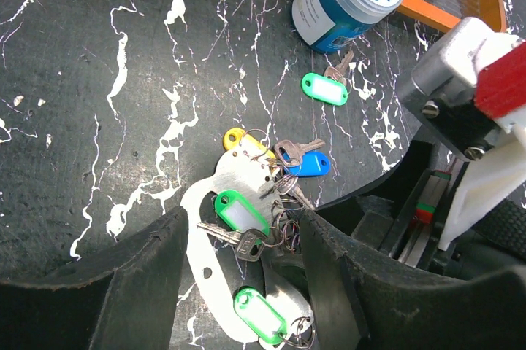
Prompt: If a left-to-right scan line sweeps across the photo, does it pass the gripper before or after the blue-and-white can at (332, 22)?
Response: before

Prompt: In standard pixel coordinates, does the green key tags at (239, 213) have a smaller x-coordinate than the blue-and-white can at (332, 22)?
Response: yes

